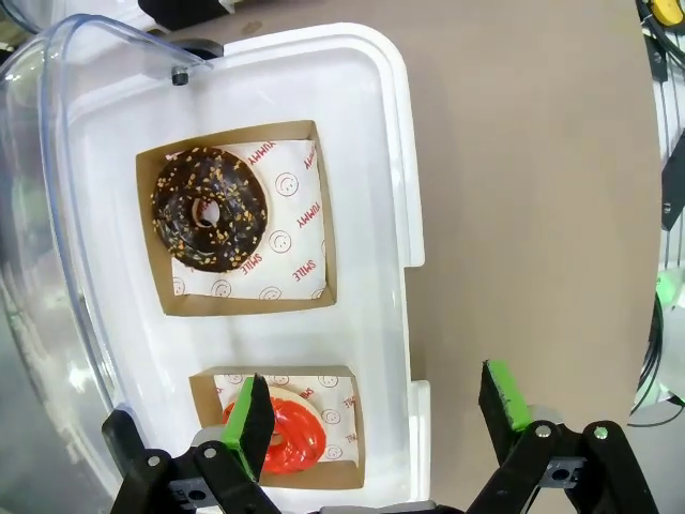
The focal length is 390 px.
- camera range to the chocolate donut @ column 209, row 209 (inches): 10.9
- sensor-to-pixel column 370, row 384 distance (inches): 12.8
- pixel column 39, row 232 camera distance (inches): 12.2
- the chocolate donut @ column 209, row 209–pixel column 556, row 323 distance (inches): 12.1
- pixel column 410, row 330 camera range (inches): 12.4
- pixel column 204, row 401 depth (from camera) (inches): 12.3
- pixel column 29, row 112 distance from viewpoint (inches): 10.1
